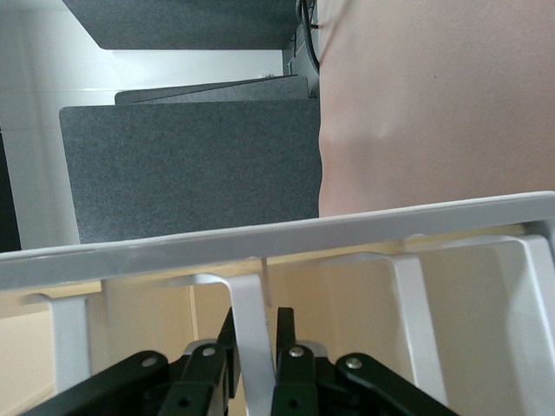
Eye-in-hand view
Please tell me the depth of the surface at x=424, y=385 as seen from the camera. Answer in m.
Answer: approx. 0.136 m
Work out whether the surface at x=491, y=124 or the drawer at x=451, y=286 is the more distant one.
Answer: the surface at x=491, y=124
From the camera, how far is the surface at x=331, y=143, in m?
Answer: approx. 0.501 m
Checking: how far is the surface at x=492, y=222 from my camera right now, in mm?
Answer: approx. 146 mm
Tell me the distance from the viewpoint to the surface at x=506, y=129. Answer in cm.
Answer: approx. 19.6 cm
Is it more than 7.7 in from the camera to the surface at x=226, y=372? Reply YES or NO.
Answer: NO
